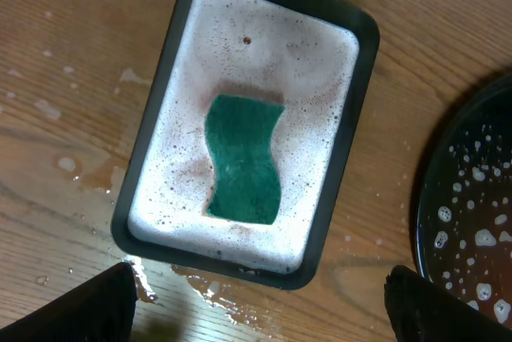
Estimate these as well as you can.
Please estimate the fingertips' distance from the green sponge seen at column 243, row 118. 20.1 centimeters
